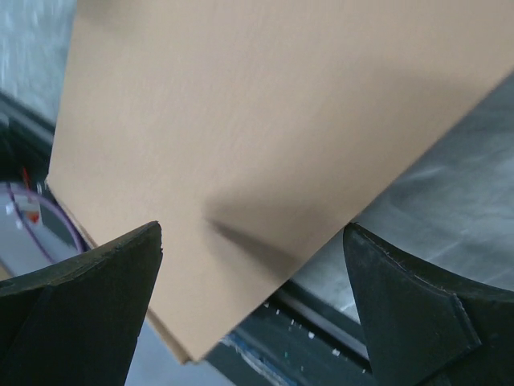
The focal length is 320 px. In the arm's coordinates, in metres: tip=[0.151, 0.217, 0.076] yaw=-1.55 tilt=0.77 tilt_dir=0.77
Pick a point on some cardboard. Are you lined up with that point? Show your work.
Cardboard: pixel (245, 124)
Spot straight below the gripper: (256, 227)
Gap right in the image ≈ -0.006 m
Gap up in the image ≈ 0.048 m
Image right, in the arm's axes = (cos(yaw), sin(yaw)) = (cos(-1.55), sin(-1.55)) = (0.021, -1.000)
Image up, in the arm's axes = (-sin(yaw), cos(yaw)) = (1.000, 0.021)
Move = gap right × image right + gap up × image up = -0.006 × (0.021, -1.000) + 0.048 × (1.000, 0.021) = (0.048, 0.007) m
Goal = tip + move = (0.151, 0.217) + (0.048, 0.007) = (0.199, 0.224) m
Length of the move = √(0.048² + 0.007²) = 0.049 m
Lined up (within 0.02 m)? 0.049 ≥ 0.02, so no
